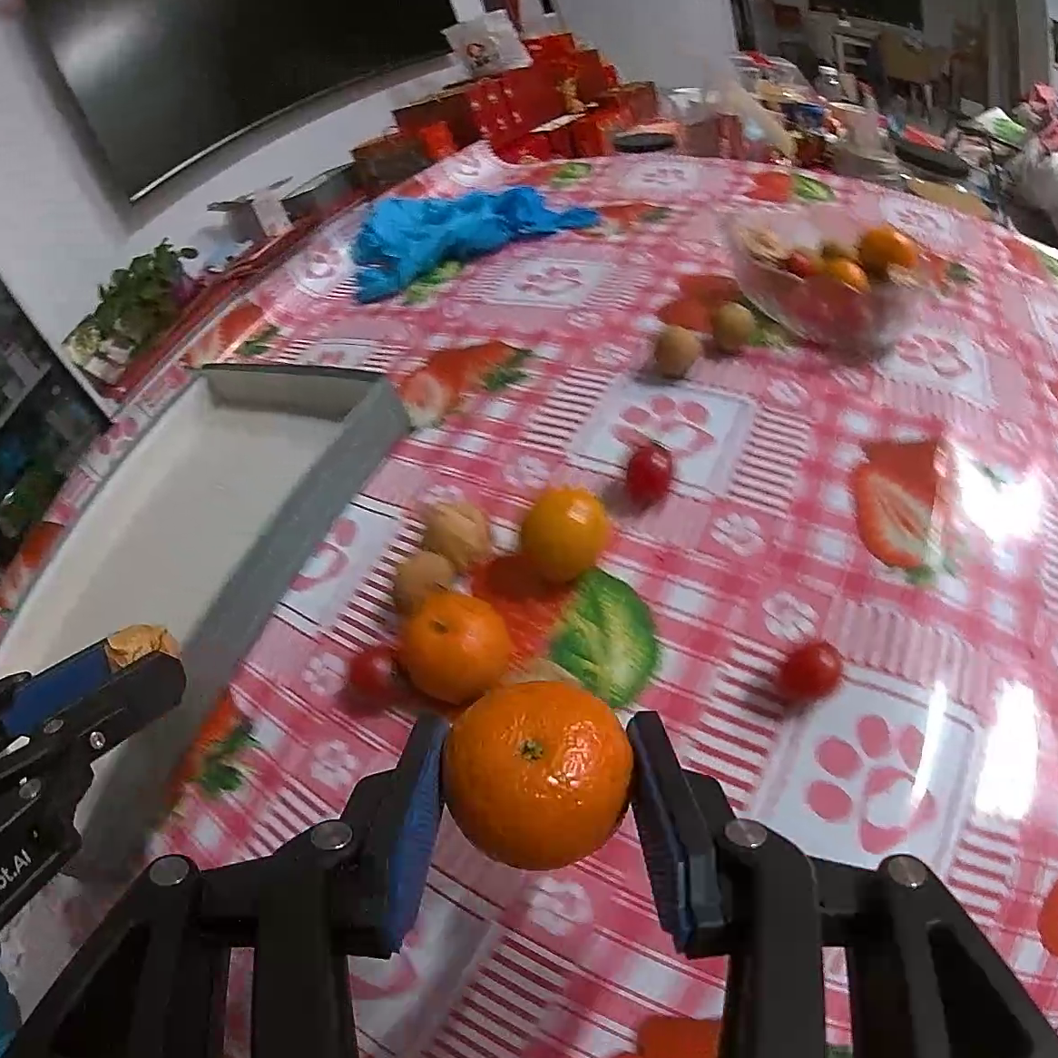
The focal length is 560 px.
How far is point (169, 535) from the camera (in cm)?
29.5
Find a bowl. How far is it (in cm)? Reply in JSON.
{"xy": [823, 310], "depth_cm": 23.5}
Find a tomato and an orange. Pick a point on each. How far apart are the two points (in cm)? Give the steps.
Tomato: pixel (651, 462), depth ≈ 21.3 cm
Orange: pixel (536, 761), depth ≈ 9.7 cm
Difference in the image plane ≈ 9.3 cm
Depth difference = 21.3 − 9.7 = 11.6 cm
Total distance = √(difference in the image plane² + depth difference²) = √(9.3² + 11.6²) = 14.9 cm
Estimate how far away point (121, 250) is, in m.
1.15
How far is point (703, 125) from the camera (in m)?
0.55
